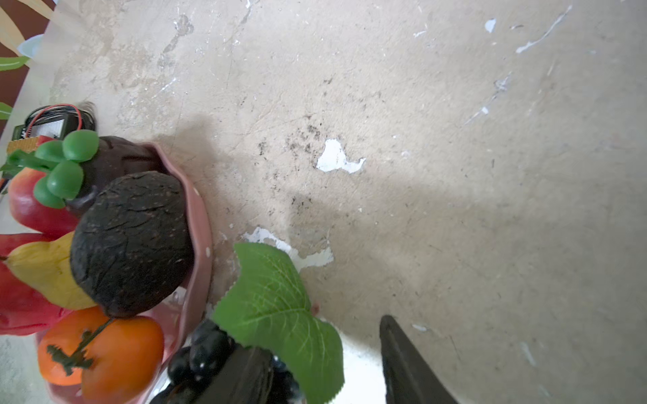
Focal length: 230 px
Hand cam up/down from the tool axis for the bumpy avocado seen at column 131, row 254:
up
TCP lateral offset to the leaf seen at column 264, row 314:
2.3 cm left
Wrist image vertical direction from the gripper's centerline for the leaf seen at column 264, row 314:
up
